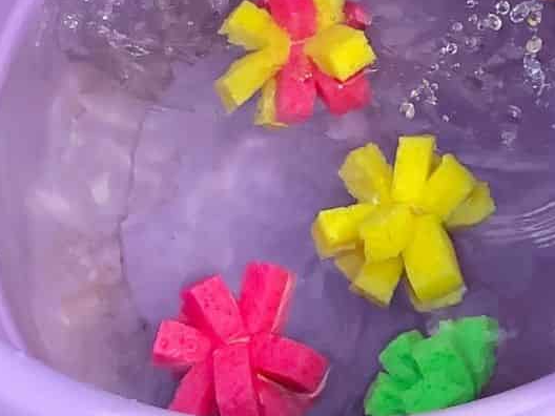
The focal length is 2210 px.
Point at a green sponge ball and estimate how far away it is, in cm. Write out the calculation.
Location: (434, 368)
Endpoints: (365, 404), (498, 334)
Size in pixels = √((498 - 365)² + (404 - 334)²) = 150 px
Physical size ≈ 7.6 cm
Distance from the camera = focal length · physical size / size in pixels = 2210 · 7.6 / 150 = 112.0 cm
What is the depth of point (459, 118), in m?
1.250
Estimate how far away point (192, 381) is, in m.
1.131
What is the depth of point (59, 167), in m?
1.237
